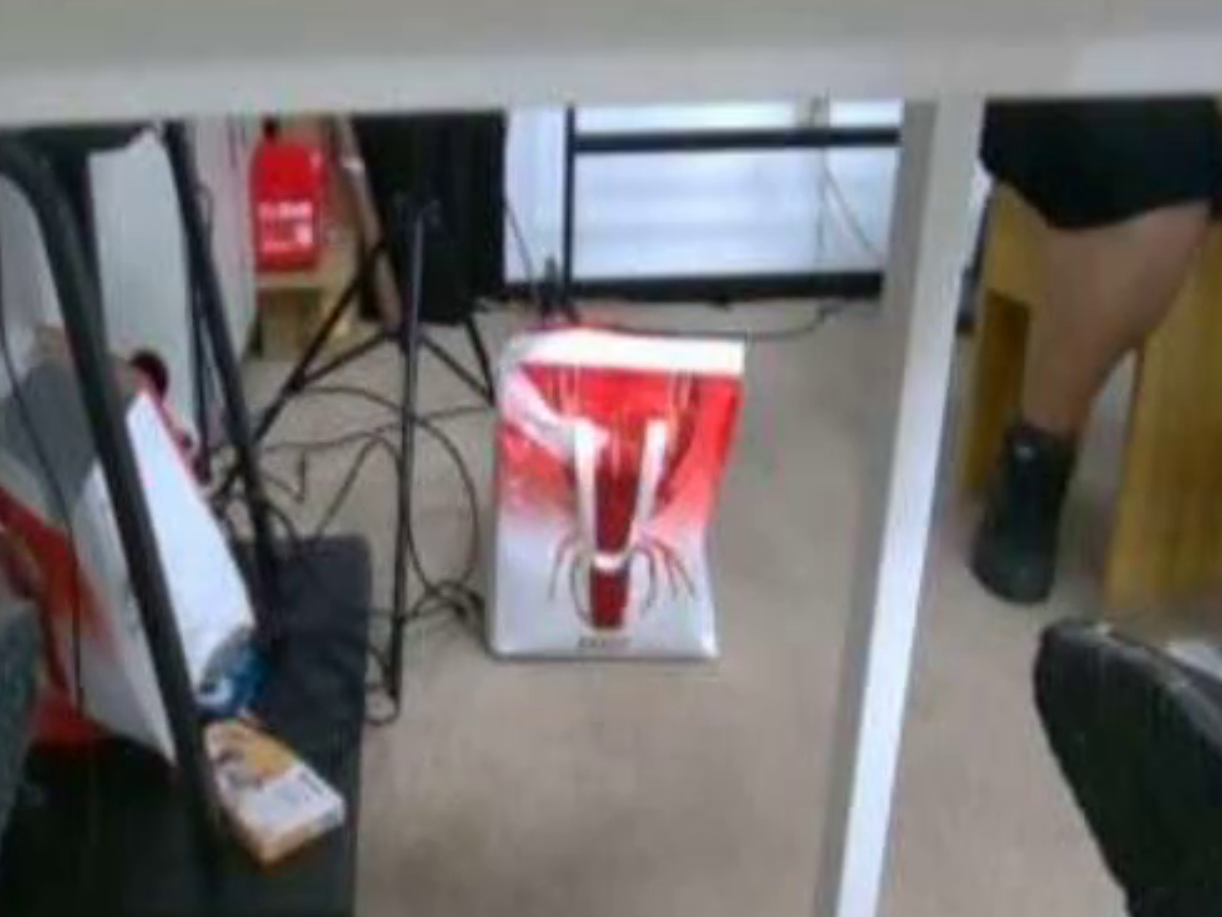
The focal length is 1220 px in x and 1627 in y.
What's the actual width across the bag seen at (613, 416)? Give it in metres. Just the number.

0.274

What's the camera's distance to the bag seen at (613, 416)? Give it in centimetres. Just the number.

150.6

